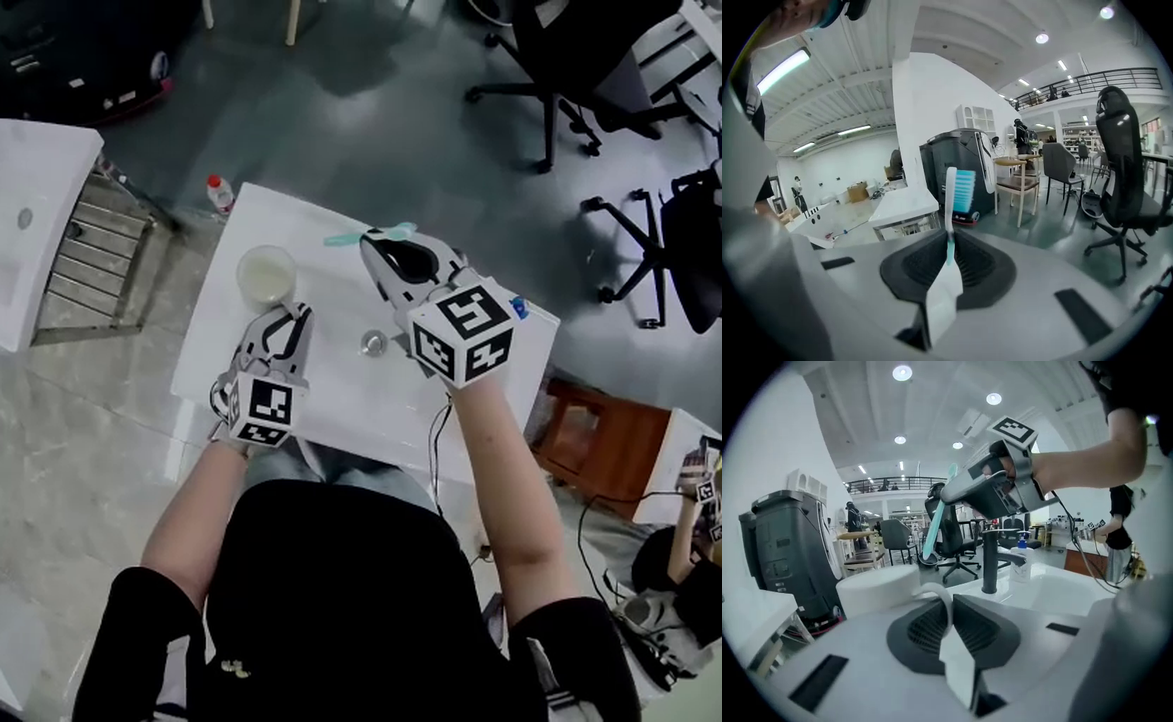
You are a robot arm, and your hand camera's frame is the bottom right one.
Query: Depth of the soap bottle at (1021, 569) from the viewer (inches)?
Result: 11.9 in
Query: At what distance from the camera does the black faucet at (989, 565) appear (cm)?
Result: 27.4 cm
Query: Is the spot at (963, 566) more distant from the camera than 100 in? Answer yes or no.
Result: no
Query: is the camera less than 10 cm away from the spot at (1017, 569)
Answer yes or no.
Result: no
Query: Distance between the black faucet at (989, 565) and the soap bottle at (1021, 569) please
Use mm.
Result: 133 mm
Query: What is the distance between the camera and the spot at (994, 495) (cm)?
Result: 15.9 cm
